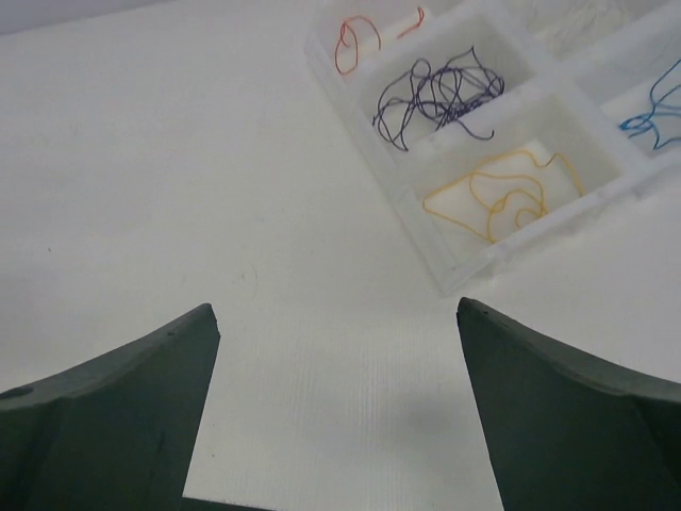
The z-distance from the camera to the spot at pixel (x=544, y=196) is 40 centimetres.
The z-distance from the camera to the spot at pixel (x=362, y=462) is 38 centimetres.
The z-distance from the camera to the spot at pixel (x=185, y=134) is 55 centimetres.
